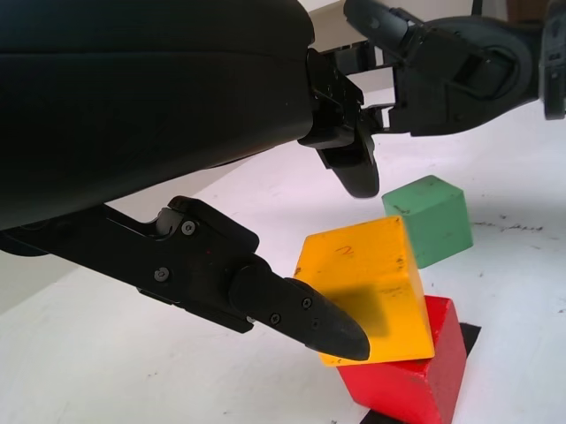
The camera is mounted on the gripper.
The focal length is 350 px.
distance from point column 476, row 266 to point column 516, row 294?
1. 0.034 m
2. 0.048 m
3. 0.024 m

1

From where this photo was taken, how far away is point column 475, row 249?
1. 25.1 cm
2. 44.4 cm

1

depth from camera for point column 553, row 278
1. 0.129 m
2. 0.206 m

2

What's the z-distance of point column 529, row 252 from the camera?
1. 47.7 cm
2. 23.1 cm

2

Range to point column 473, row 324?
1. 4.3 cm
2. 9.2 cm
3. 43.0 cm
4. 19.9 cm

4

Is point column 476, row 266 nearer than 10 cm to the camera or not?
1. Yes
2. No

2

